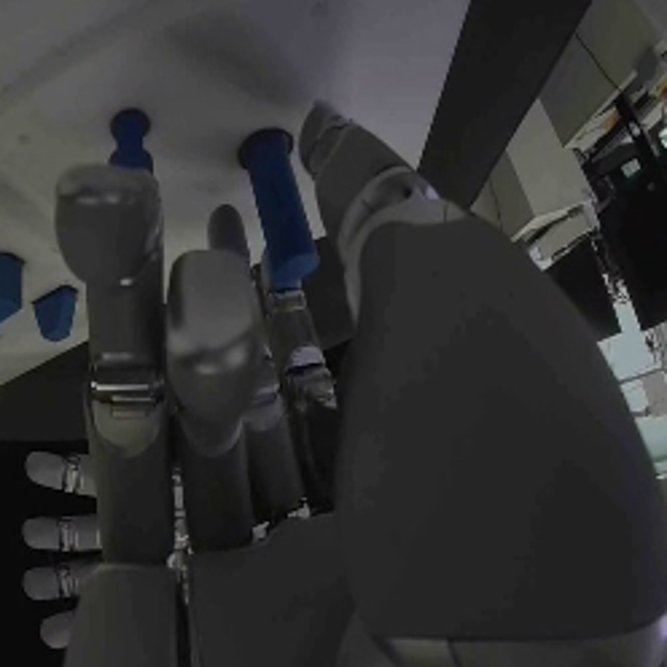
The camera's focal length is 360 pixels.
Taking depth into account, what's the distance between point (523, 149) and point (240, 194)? 144.3cm.
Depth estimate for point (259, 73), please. 10.1cm.
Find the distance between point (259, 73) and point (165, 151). 4.0cm.
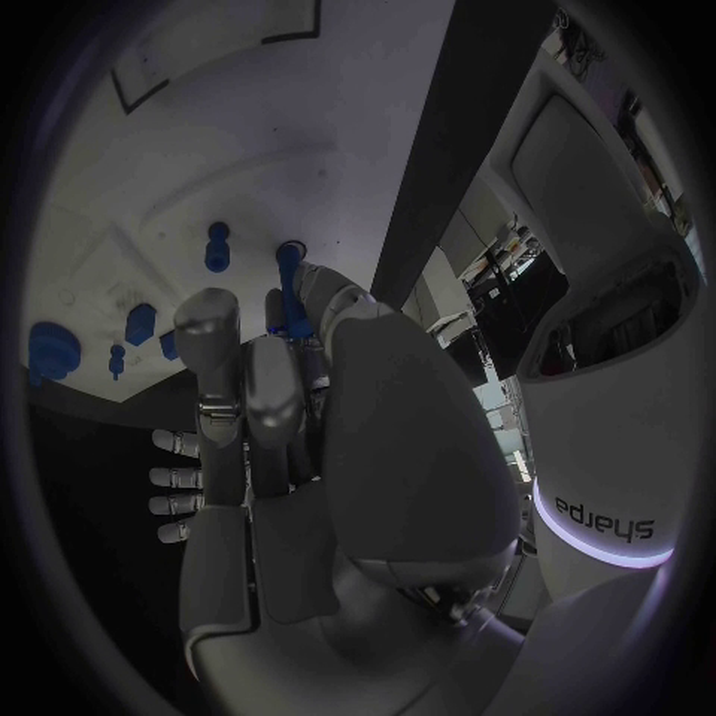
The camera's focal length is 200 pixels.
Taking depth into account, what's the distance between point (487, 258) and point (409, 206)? 102.6cm.
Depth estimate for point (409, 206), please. 14.6cm.
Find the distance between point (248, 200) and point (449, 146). 13.8cm.
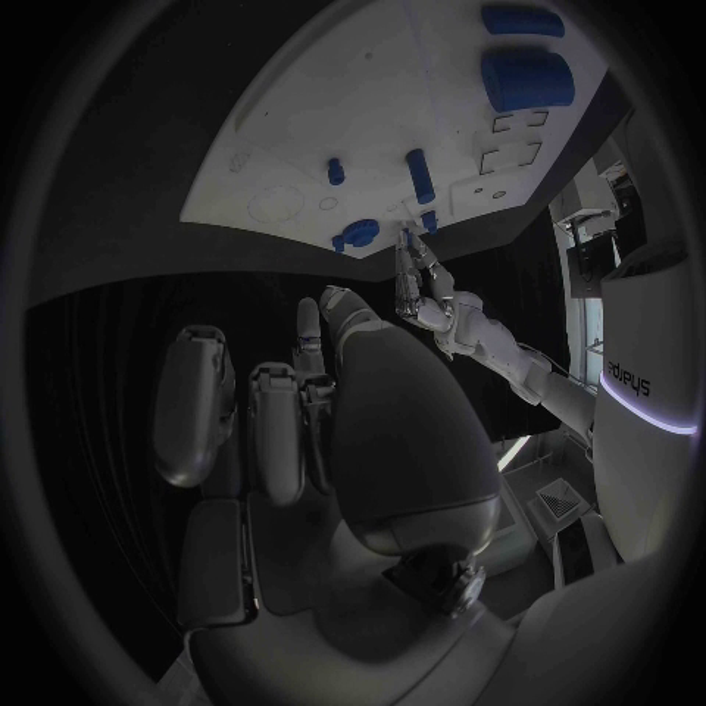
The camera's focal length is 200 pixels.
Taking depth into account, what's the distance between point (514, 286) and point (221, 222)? 155.9cm.
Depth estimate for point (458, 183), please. 20.0cm.
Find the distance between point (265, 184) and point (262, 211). 4.0cm.
